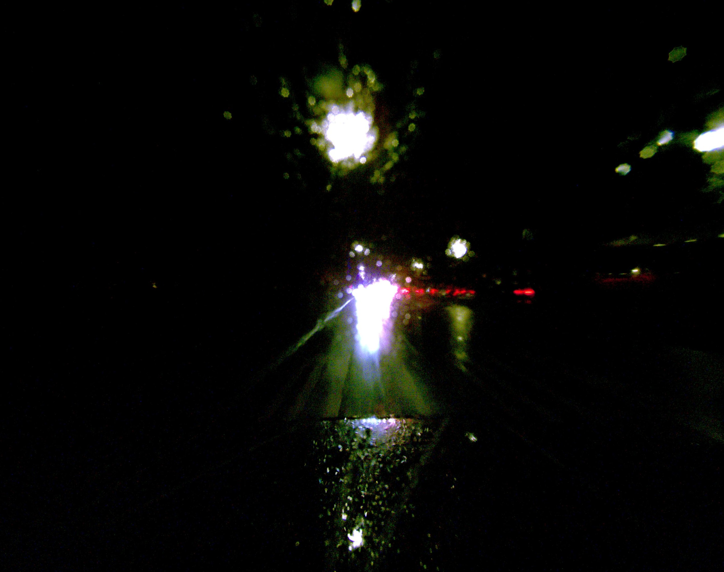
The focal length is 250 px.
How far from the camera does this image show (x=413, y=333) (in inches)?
354

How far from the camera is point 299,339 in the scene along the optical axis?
7.88 metres

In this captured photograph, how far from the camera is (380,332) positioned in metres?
9.51

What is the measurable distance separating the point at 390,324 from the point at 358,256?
126 ft

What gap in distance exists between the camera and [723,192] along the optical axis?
829 inches

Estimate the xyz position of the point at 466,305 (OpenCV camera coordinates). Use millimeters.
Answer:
(7507, 1217, 18599)

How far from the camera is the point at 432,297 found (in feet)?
103

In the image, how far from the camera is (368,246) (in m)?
28.4

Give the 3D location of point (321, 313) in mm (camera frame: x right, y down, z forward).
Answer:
(-2449, 1456, 14876)

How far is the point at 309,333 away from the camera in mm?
8803

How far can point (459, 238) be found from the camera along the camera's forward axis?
79.9m

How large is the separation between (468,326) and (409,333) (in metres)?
2.91

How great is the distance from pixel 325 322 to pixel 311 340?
331 cm

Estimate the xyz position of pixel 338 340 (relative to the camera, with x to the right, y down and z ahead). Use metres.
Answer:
(-0.80, 1.64, 8.17)

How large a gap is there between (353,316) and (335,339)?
666cm

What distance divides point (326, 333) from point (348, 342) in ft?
6.86

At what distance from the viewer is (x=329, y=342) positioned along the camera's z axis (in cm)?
787

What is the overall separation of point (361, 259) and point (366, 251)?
1938cm
